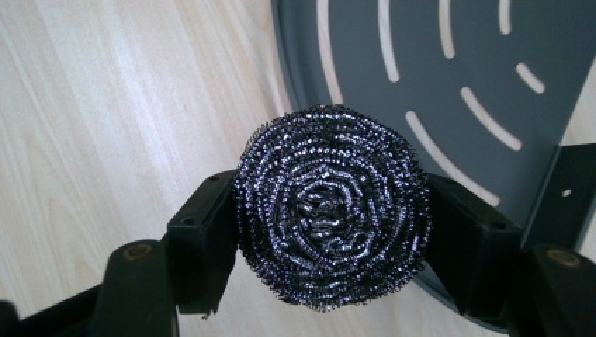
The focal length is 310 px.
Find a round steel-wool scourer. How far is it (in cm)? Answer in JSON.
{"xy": [332, 191], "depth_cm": 8.0}
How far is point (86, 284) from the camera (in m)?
0.198
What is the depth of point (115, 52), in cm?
19.5
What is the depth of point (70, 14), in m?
0.194
